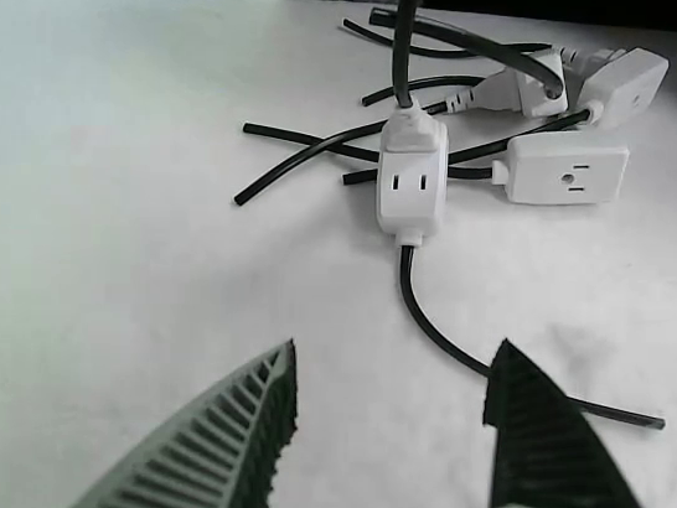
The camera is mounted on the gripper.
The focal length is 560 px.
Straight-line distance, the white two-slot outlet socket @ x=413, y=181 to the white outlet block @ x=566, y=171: 68 millimeters.
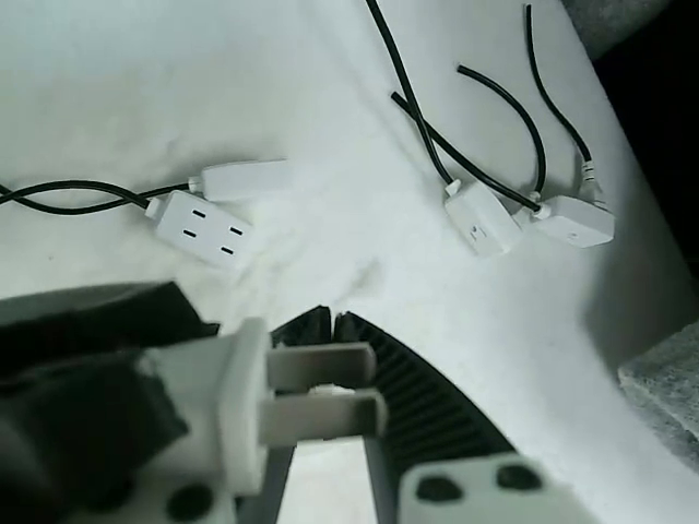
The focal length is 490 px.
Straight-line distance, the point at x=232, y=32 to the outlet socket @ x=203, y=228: 129 millimeters.
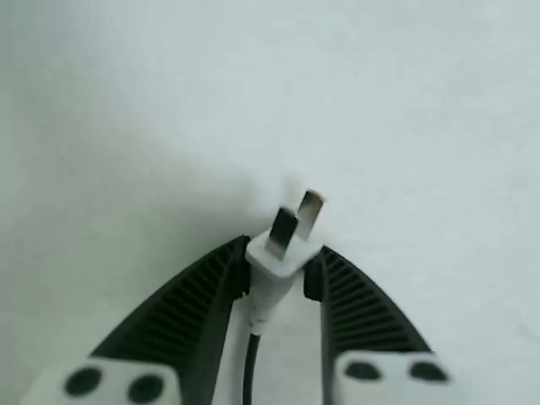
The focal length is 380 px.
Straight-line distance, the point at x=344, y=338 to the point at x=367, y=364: 11 millimeters.
